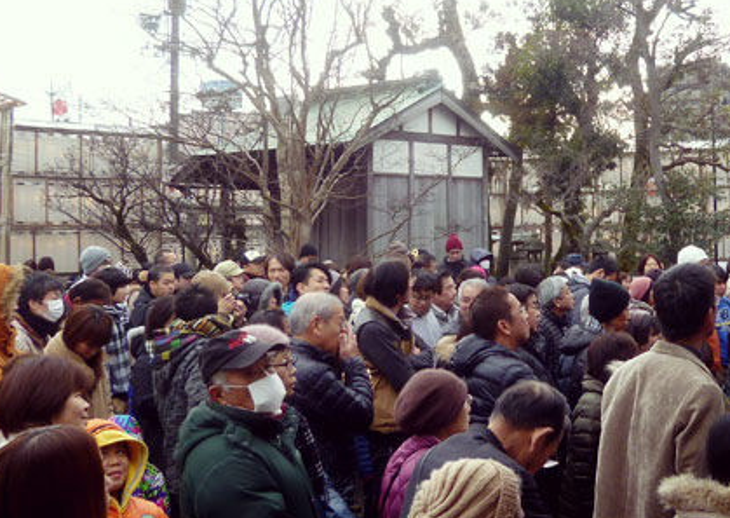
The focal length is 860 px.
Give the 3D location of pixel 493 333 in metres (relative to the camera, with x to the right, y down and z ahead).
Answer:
(0.70, 0.40, 4.75)

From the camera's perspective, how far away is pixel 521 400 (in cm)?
316

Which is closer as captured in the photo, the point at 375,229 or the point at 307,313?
the point at 307,313

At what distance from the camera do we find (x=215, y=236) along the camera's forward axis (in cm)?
1730

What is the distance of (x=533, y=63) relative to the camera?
1914 centimetres

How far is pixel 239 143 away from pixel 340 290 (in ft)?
24.4

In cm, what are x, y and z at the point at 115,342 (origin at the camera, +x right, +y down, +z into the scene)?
(-182, 61, 626)

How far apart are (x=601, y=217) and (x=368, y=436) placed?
1236 centimetres

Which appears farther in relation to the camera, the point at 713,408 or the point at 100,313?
the point at 100,313

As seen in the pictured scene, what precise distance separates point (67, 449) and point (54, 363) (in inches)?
44.8

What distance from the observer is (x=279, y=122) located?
1278 cm

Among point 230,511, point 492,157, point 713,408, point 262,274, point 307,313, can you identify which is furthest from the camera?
point 492,157

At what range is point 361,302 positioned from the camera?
7.08 metres

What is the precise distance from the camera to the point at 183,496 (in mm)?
3139

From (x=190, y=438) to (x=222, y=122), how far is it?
11.9m

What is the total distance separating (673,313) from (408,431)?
4.01ft

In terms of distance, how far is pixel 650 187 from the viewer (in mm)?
16457

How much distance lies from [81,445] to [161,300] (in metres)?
3.47

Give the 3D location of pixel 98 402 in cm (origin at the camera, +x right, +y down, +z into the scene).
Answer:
(-152, 82, 490)

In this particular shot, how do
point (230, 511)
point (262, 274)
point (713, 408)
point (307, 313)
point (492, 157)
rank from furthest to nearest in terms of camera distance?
point (492, 157)
point (262, 274)
point (307, 313)
point (713, 408)
point (230, 511)

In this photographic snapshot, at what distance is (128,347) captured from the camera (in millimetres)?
6578

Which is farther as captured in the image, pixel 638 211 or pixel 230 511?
pixel 638 211

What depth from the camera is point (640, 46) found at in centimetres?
1737
